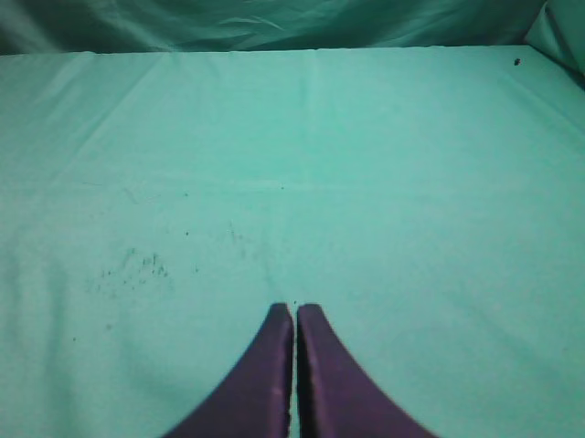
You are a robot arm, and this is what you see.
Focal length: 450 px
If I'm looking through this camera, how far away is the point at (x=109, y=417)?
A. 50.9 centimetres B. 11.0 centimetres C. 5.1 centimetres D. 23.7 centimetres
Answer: D. 23.7 centimetres
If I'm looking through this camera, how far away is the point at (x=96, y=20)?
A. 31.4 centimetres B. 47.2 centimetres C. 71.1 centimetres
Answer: C. 71.1 centimetres
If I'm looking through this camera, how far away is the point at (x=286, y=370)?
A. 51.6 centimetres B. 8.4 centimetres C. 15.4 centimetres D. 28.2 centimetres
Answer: B. 8.4 centimetres
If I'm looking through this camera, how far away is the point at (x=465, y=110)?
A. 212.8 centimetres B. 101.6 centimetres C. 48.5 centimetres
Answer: C. 48.5 centimetres
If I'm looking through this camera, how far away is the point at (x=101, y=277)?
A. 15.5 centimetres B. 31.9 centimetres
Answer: B. 31.9 centimetres
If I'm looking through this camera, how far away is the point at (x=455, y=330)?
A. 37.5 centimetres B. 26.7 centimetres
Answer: B. 26.7 centimetres
